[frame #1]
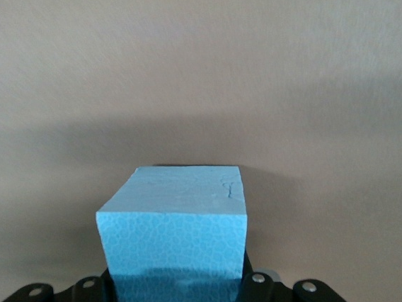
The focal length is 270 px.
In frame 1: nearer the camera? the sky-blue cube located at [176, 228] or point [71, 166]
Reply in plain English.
Should be the sky-blue cube located at [176, 228].
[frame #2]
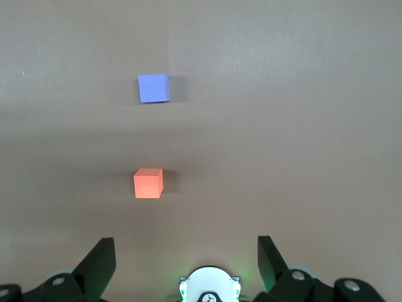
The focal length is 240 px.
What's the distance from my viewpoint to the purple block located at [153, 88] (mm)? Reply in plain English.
It's about 548 mm away.
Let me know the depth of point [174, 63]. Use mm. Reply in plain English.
588 mm, roughly.
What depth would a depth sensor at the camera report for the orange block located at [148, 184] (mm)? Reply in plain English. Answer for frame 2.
609 mm, roughly.
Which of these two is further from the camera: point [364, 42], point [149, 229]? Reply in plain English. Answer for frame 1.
point [364, 42]
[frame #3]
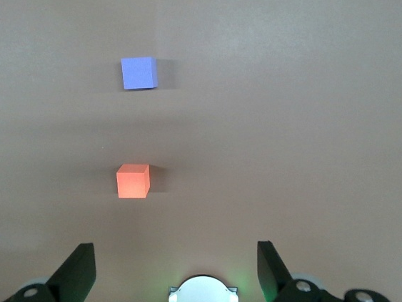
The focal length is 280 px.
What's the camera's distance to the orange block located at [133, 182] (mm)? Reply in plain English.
Close to 608 mm.
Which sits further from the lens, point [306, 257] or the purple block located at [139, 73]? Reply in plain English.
It would be point [306, 257].
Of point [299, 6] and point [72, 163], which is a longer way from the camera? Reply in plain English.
My answer is point [72, 163].
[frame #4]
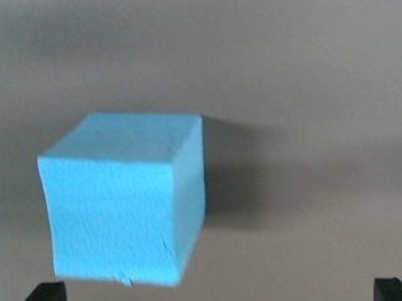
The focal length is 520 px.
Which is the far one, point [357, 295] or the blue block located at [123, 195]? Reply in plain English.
Point [357, 295] is further away.
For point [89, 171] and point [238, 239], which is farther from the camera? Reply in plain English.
It's point [238, 239].
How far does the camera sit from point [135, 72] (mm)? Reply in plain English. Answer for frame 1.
Looks like 154 mm.
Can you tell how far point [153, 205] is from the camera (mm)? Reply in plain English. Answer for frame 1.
It's 110 mm away.
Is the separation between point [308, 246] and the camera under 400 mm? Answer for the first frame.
yes
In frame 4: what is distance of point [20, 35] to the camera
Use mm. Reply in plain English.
Point [20, 35] sits about 267 mm away.
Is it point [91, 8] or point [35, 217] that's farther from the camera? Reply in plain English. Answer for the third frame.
Probably point [35, 217].
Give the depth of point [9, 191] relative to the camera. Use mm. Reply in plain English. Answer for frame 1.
Depth: 183 mm.
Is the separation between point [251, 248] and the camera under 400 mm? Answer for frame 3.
no
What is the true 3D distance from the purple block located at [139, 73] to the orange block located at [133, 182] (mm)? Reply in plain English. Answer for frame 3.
The distance is about 233 mm.
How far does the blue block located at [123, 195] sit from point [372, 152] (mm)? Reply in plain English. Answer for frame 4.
About 124 mm.
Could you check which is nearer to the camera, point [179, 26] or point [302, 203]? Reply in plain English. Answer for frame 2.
Point [179, 26], by the look of it.
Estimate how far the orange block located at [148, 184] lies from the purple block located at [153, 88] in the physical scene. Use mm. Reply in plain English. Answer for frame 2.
approx 232 mm
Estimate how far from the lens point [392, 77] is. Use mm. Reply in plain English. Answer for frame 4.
That's 235 mm.
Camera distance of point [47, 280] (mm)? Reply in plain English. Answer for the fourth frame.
320 mm.
